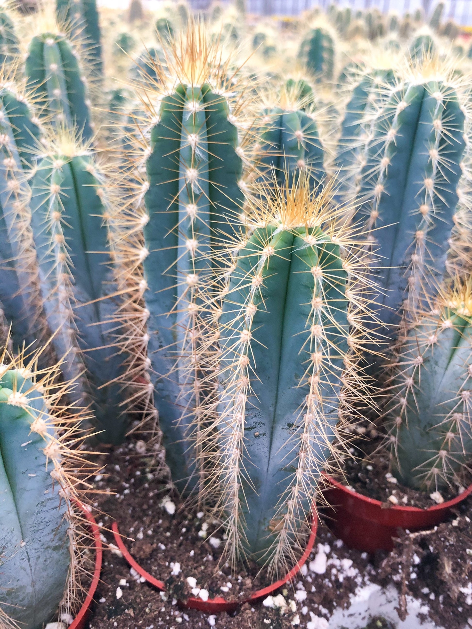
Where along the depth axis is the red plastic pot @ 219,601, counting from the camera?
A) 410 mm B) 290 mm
B) 290 mm

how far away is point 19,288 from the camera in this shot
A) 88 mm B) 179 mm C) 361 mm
C) 361 mm

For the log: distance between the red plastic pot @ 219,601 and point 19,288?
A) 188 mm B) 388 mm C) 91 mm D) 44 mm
A) 188 mm

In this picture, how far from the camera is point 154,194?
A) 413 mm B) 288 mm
B) 288 mm

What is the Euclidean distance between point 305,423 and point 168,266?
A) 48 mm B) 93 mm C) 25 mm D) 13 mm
B) 93 mm

